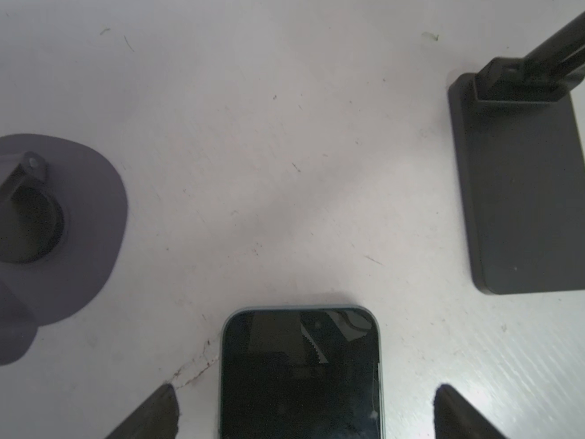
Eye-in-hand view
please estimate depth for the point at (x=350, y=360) 13.7 cm
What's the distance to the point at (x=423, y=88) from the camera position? 17.5 cm
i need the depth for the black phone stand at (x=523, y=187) 16.4 cm
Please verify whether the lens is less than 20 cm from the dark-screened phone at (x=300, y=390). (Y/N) Y
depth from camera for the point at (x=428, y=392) 14.6 cm
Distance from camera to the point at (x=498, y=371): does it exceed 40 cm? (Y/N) N
